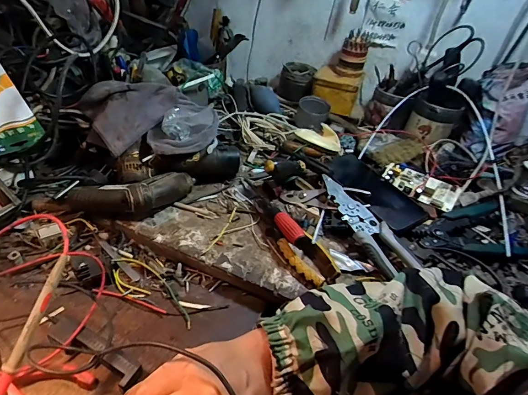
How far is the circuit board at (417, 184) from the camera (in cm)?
59.8
